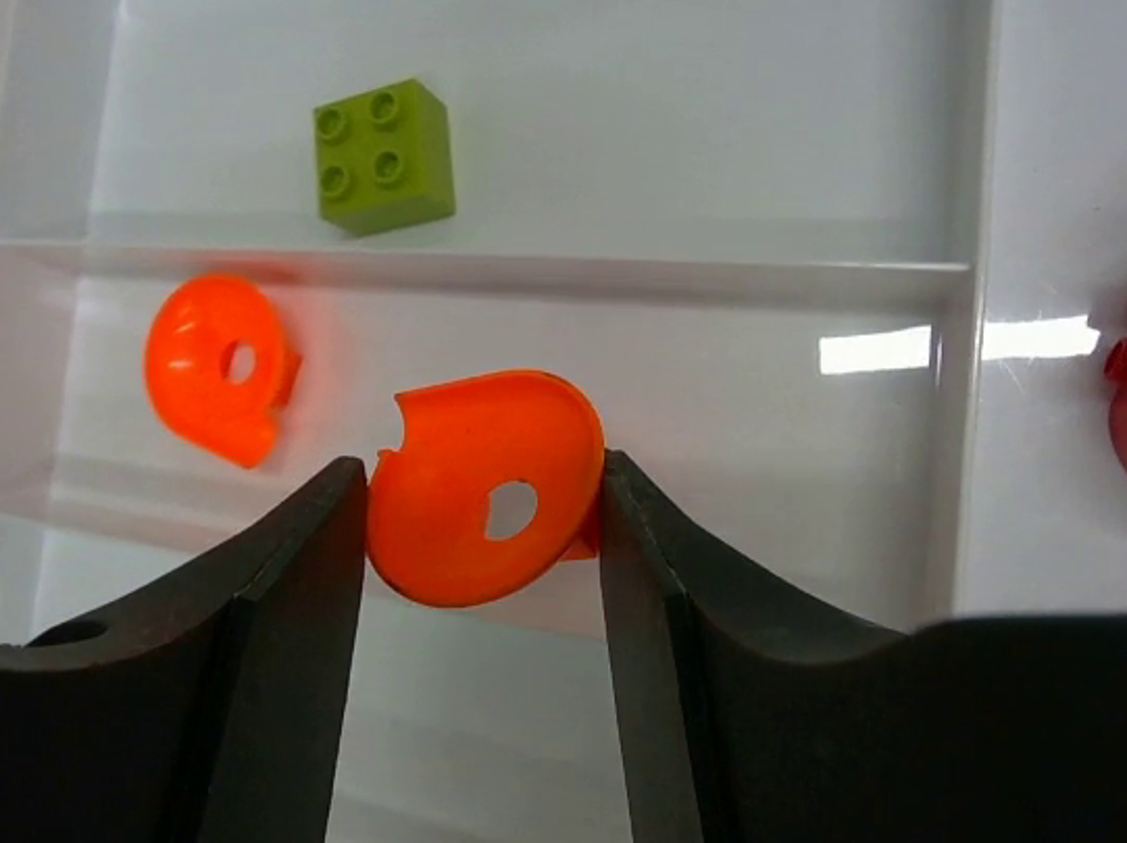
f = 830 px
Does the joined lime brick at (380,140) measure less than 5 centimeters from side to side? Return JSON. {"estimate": true}
